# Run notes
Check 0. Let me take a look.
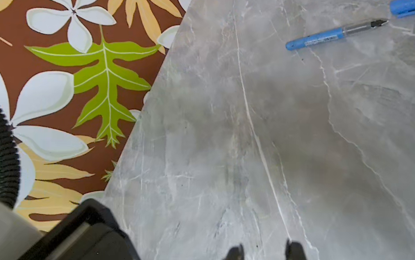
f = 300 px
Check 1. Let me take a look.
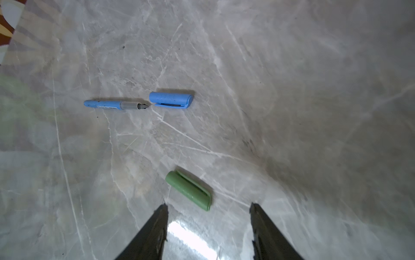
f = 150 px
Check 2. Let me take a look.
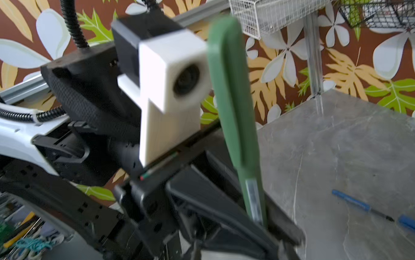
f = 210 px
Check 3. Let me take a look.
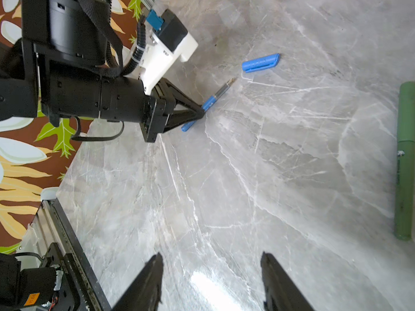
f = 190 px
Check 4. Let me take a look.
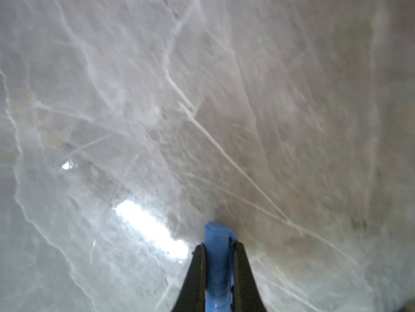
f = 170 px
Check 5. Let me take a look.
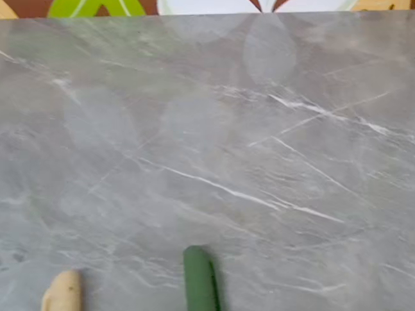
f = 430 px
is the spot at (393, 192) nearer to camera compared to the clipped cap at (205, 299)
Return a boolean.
false
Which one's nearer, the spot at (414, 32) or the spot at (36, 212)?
the spot at (36, 212)
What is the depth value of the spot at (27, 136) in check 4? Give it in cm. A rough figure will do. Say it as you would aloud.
nine centimetres
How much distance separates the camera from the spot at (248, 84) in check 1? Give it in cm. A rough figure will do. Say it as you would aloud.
sixteen centimetres
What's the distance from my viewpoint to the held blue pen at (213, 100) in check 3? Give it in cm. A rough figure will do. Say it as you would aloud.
thirty-three centimetres
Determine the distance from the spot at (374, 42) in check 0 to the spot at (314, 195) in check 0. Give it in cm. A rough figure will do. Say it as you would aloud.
fifteen centimetres
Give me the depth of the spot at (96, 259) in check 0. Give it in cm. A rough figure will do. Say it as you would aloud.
fourteen centimetres
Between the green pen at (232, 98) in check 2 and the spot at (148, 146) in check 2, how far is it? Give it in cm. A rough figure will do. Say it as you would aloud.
eight centimetres
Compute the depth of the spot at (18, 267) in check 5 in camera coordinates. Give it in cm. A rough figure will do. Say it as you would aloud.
twenty-six centimetres
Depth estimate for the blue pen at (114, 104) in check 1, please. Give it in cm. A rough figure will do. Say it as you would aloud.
twenty-one centimetres
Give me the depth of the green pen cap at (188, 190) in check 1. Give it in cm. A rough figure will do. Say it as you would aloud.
sixteen centimetres
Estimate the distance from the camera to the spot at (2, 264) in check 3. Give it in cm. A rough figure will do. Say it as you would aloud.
thirty-four centimetres
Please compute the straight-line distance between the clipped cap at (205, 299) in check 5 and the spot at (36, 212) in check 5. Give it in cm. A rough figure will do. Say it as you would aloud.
twelve centimetres
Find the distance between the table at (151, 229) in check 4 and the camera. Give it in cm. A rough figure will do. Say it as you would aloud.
ten centimetres
